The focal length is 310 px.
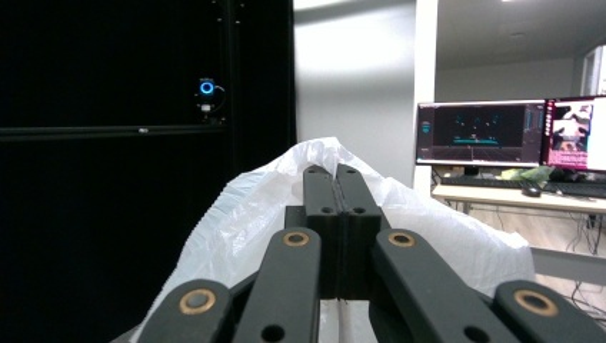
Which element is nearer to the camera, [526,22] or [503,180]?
[503,180]

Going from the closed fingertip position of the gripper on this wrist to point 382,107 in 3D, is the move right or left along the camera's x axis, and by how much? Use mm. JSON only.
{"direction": "right", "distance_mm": 451}

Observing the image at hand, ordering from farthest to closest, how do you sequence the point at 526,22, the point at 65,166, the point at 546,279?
the point at 526,22, the point at 546,279, the point at 65,166

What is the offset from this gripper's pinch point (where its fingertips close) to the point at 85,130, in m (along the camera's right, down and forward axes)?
(-0.757, -0.145, 0.951)

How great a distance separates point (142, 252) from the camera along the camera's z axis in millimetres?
1394

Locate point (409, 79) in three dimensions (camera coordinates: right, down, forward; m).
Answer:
(0.589, -0.504, 1.705)

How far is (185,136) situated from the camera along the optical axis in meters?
1.51

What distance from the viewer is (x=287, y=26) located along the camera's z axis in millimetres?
1555

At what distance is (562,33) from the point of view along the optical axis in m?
4.48

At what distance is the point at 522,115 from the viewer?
5.135 ft

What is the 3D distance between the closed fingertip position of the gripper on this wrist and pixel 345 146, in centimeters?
182.6

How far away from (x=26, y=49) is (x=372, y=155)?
62.16 inches

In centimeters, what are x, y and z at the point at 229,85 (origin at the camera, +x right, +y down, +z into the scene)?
(-37.4, -44.0, 159.3)

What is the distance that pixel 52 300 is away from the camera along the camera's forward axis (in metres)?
1.11

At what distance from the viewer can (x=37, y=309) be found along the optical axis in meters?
1.07

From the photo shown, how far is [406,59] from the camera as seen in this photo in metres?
1.70

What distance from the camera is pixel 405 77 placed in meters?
1.71

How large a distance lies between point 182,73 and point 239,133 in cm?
40.1

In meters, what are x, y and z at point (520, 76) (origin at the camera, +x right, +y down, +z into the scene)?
(3.786, -1.636, 5.341)

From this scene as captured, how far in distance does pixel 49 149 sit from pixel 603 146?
2.24 metres

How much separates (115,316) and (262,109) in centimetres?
116.2

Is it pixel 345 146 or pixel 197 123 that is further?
pixel 345 146

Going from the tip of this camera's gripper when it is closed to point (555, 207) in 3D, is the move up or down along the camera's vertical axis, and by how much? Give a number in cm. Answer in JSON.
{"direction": "down", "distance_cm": 13.9}

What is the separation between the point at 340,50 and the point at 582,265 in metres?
1.67

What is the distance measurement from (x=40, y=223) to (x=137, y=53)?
0.73 meters

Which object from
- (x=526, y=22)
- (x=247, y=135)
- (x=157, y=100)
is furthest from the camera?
(x=526, y=22)

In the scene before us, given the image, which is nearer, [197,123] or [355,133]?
[197,123]
